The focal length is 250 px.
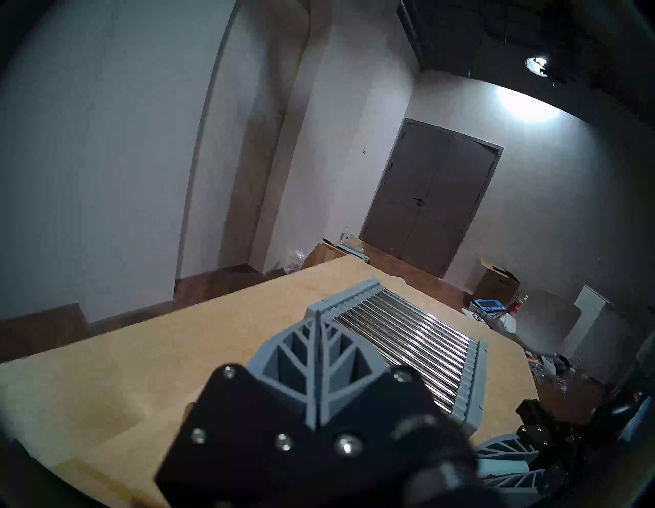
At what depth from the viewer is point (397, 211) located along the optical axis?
4.04 metres

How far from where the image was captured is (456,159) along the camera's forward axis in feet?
11.54

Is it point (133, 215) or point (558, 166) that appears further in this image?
point (558, 166)

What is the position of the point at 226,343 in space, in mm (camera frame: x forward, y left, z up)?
(327, 129, -124)

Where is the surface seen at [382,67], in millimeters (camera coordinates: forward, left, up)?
(2709, -722, 2194)

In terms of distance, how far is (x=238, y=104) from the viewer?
1.47 m

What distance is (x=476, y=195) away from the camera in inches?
135.42

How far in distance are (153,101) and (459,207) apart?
3.84 meters

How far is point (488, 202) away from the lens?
339.9cm

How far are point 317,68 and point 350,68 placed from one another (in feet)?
1.44

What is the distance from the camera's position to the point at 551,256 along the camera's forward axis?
3025 millimetres

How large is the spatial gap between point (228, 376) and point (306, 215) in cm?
225.9

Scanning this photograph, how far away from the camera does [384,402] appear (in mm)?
62

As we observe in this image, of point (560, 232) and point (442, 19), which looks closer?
point (560, 232)

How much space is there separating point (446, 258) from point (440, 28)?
3.94 m

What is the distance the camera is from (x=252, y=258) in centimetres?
216.3

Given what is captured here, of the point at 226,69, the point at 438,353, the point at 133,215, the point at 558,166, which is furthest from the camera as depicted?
the point at 558,166

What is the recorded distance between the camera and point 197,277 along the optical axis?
1.78 m

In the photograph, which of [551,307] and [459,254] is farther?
[459,254]

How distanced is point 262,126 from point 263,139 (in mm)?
96

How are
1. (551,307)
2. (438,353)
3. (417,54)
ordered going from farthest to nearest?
(417,54) → (551,307) → (438,353)

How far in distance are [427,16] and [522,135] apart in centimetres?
254.6

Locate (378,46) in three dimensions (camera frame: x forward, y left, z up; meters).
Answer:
(2.053, -0.522, 1.901)
